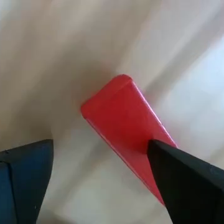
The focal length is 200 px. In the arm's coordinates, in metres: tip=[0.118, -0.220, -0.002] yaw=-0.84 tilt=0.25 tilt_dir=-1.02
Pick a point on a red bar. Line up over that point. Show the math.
Red bar: pixel (127, 127)
Spot straight below the gripper: (97, 141)
Offset right in the image ≈ 0.011 m
Offset up in the image ≈ 0.015 m
Image right, in the arm's axes = (cos(yaw), sin(yaw)) = (cos(-0.84), sin(-0.84)) = (0.667, -0.745)
Image up, in the arm's axes = (-sin(yaw), cos(yaw)) = (0.745, 0.667)
Move = offset right * image right + offset up * image up = 0.011 * (0.667, -0.745) + 0.015 * (0.745, 0.667) = (0.019, 0.002) m
Goal = tip + move = (0.118, -0.220) + (0.019, 0.002) = (0.137, -0.218) m
Distance to move = sqrt(0.019^2 + 0.002^2) = 0.019 m
Lined up before the move (within 0.02 m)? 0.019 < 0.02, so yes
